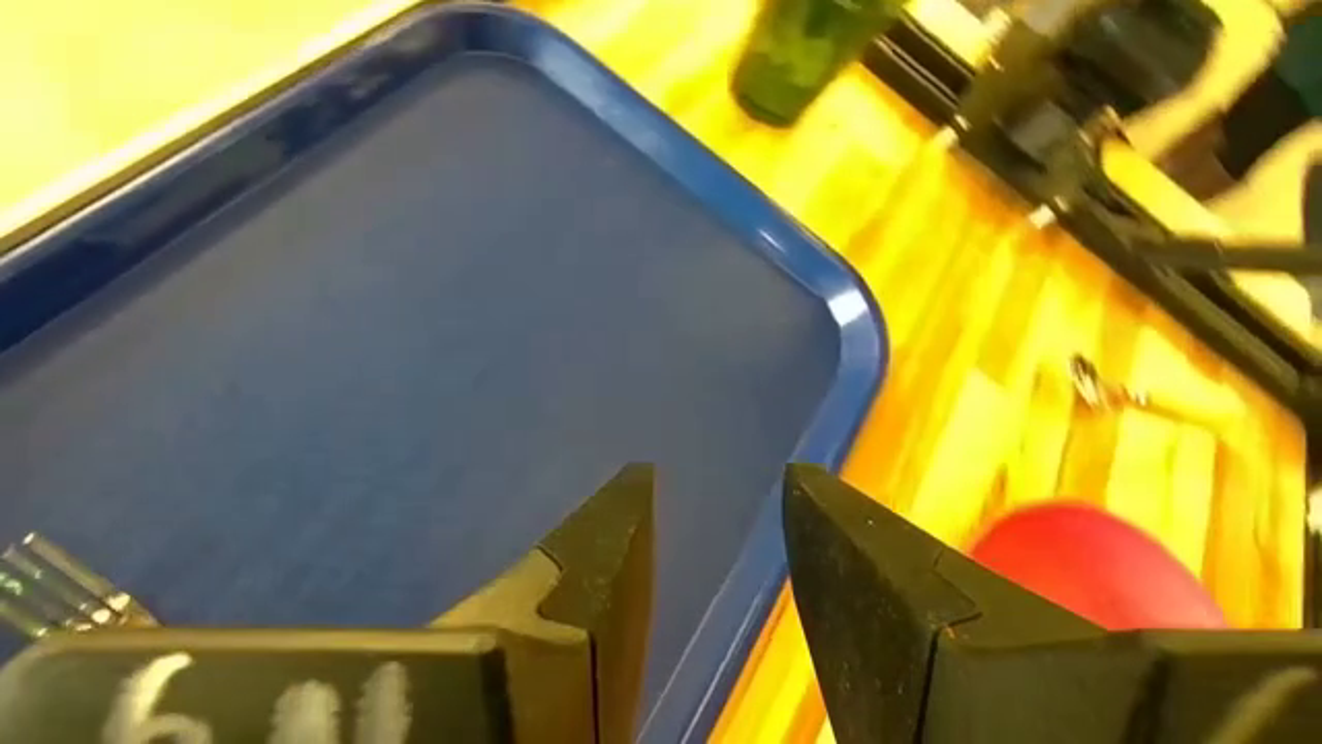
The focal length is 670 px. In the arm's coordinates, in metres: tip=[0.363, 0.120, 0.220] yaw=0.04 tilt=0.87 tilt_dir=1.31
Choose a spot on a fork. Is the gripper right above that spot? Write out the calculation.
Fork: pixel (56, 598)
Spot straight below the gripper: (524, 638)
Gap right in the image ≈ -0.176 m
Gap up in the image ≈ 0.006 m
Image right, in the arm's axes = (cos(yaw), sin(yaw)) = (cos(0.04), sin(0.04)) = (0.999, 0.040)
Image up, in the arm's axes = (-sin(yaw), cos(yaw)) = (-0.040, 0.999)
Move = gap right × image right + gap up × image up = -0.176 × (0.999, 0.040) + 0.006 × (-0.040, 0.999) = (-0.176, -0.001) m
Goal = tip + move = (0.363, 0.120) + (-0.176, -0.001) = (0.187, 0.119) m
Distance to move = √((-0.176)² + (-0.001)²) = 0.176 m
Lined up (within 0.02 m)? 0.176 ≥ 0.02, so no
